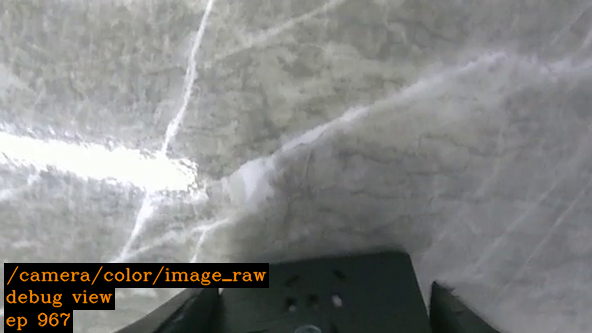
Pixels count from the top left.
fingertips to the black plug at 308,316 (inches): 1
